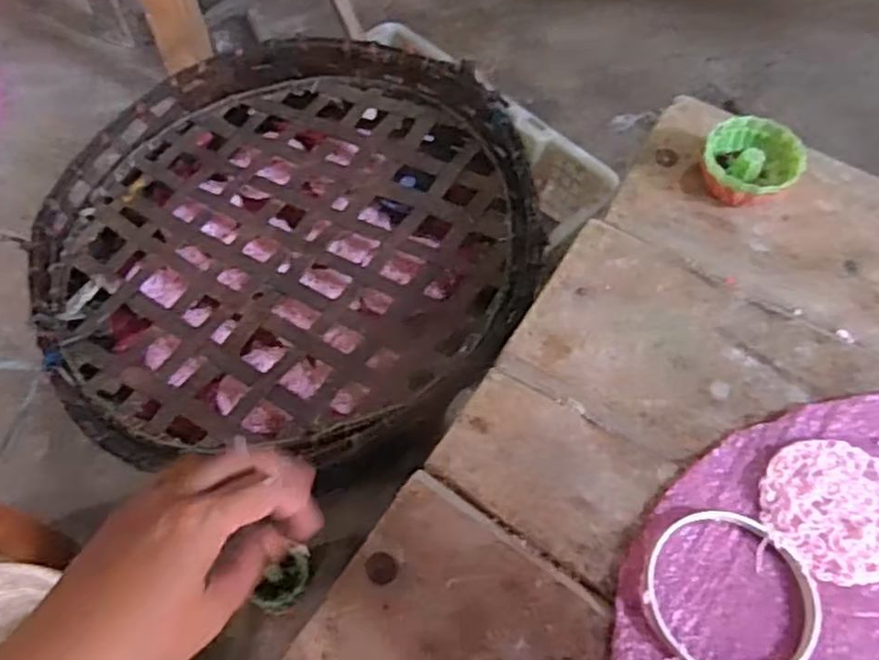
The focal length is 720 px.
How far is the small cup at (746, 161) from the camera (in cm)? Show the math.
Edge pixels: (700, 161), (807, 161)
Actual size ≈ 7.4 cm
Size in the image = 807 - 700 = 107 px
Distance = focal length * actual size / size in the image = 720 * 7.4 / 107 = 49.8 cm
